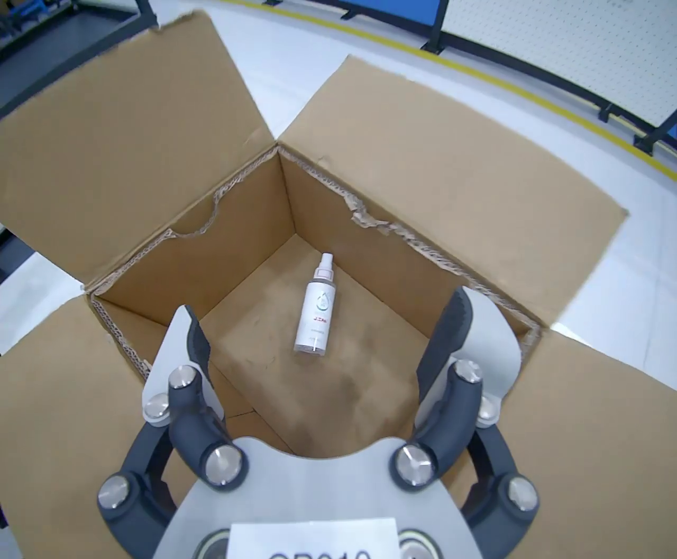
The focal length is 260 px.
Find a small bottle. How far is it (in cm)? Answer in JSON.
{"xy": [318, 303], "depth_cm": 31.4}
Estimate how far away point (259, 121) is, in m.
0.240
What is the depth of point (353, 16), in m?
1.879
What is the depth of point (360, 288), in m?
0.360
